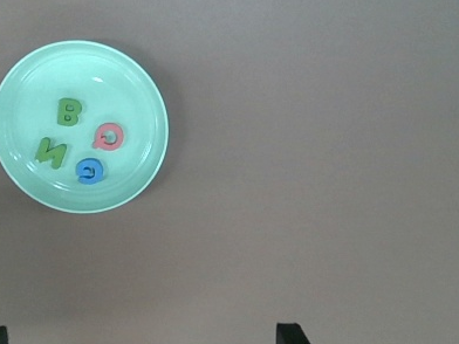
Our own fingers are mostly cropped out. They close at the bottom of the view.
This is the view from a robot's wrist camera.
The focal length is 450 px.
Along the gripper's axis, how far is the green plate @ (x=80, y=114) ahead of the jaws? ~14.8 in
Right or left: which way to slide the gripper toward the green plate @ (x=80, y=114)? Left
